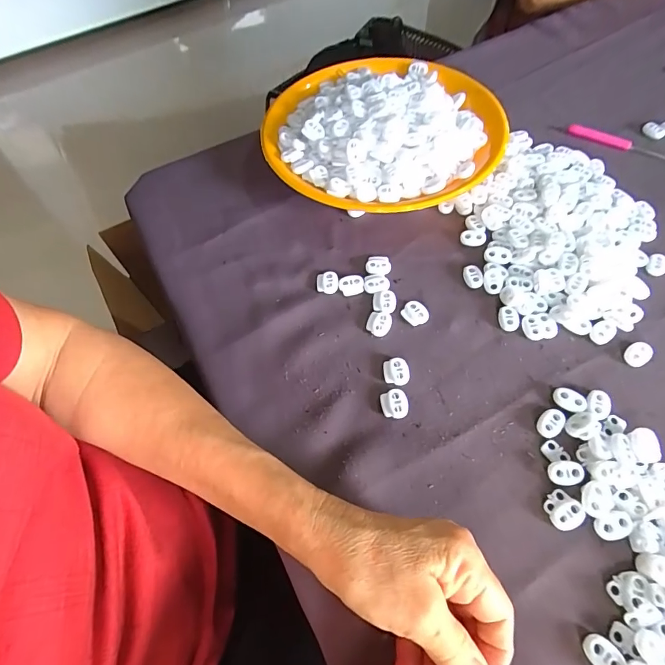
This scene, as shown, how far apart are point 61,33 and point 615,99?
2.21 meters

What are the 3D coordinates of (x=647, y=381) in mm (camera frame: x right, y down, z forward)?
(234, 37, 309)

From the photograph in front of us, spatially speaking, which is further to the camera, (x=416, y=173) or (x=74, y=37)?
(x=74, y=37)

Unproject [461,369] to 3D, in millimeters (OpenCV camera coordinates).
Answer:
(100, 28, 323)

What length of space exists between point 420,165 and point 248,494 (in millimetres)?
317

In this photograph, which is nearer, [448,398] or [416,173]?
[448,398]

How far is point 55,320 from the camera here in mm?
261

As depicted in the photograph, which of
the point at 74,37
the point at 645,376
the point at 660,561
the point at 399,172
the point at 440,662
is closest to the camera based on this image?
the point at 440,662

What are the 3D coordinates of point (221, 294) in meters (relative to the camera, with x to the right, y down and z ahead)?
(-0.099, -0.034, 0.372)

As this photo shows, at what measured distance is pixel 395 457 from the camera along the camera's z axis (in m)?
0.29

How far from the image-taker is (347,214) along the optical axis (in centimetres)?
41.2

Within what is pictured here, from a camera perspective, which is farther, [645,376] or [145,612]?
[645,376]

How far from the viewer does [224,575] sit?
314 millimetres

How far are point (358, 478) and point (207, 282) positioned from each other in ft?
0.72

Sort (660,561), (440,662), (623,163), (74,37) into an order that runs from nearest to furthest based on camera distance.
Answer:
(440,662) → (660,561) → (623,163) → (74,37)

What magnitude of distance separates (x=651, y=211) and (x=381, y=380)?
30.9 cm

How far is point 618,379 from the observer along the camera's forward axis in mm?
311

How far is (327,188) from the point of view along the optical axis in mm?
383

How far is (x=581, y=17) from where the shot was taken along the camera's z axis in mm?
572

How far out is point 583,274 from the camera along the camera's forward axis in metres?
0.35

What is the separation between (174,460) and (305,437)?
93 mm

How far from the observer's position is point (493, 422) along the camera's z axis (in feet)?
0.98

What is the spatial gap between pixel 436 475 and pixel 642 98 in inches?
21.99
